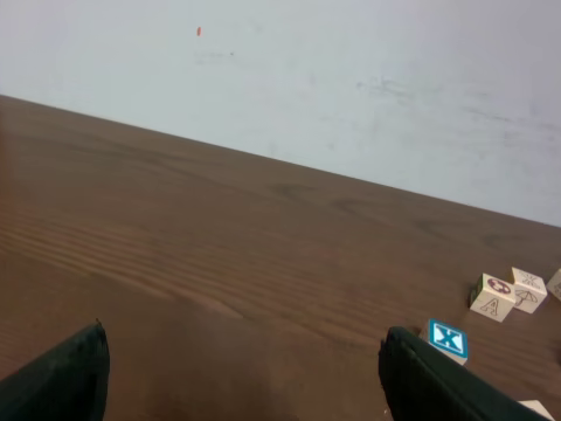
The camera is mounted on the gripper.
Q1. Compute the depth of the blue-faced cube located at (x=447, y=338) in camera coordinates.
A1. 312 mm

Q2. Compute the depth of the pale wall located at (x=337, y=70) in camera coordinates.
A2. 543 mm

Q3. Compute the depth of the surface at (x=187, y=266) in camera coordinates.
A3. 359 mm

